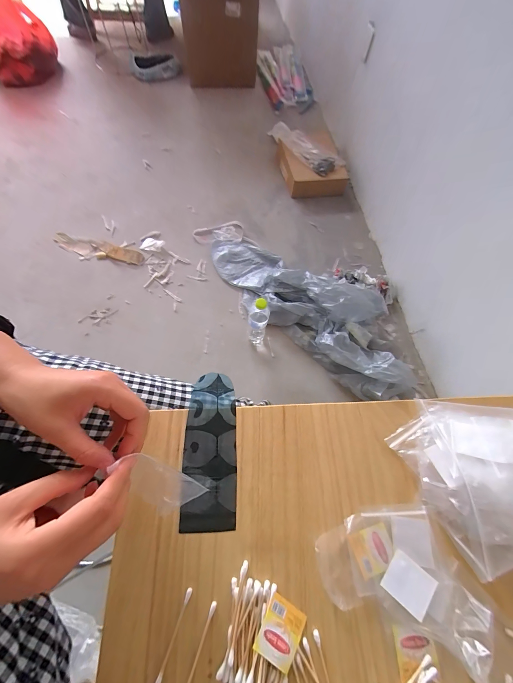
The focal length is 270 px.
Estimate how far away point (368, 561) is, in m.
0.27
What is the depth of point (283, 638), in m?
0.25
